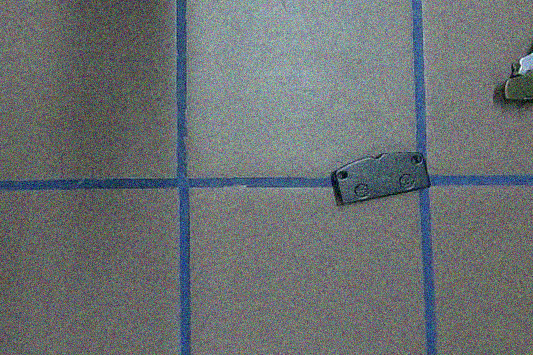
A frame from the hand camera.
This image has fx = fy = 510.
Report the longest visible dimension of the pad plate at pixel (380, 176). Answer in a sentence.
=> In the real world, the longest dimension of the pad plate at pixel (380, 176) is about 9.3 centimetres.
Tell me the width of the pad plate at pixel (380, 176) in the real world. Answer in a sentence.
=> The physical width of the pad plate at pixel (380, 176) comes out to 4.1 centimetres.
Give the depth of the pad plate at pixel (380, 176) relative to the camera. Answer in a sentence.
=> Relative to the camera, the pad plate at pixel (380, 176) sits at a depth of 50.5 centimetres.
